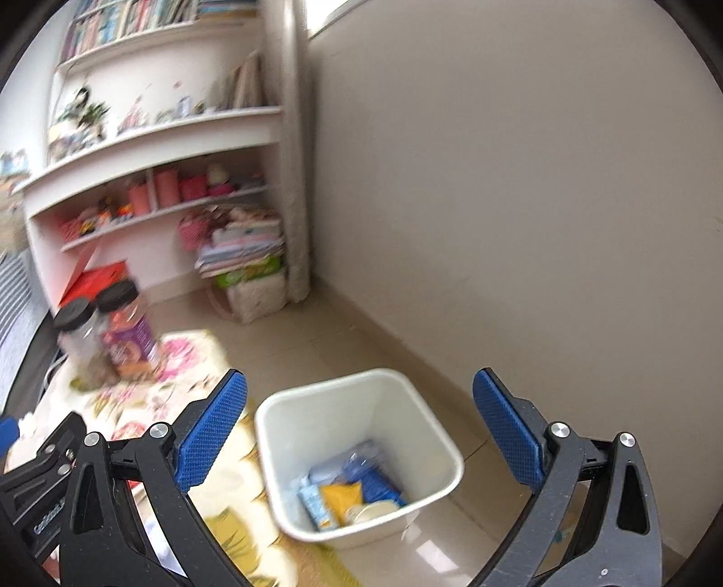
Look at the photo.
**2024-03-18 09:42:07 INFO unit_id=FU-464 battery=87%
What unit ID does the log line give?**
The unit ID in the log line is FU-464.

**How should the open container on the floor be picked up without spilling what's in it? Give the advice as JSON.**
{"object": "open container on the floor", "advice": "Grip it firmly by the rim, lift slowly and keep it upright so the things inside don't fall out."}

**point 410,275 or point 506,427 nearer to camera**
Point 506,427

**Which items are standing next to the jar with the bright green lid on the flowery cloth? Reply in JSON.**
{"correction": "There is no jar with a bright green lid; the two jars on the flowery cloth both have black lids."}

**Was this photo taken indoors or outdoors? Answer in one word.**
Indoors

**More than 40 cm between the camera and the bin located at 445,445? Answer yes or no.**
No

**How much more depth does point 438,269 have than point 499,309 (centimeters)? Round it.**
Around 11 cm

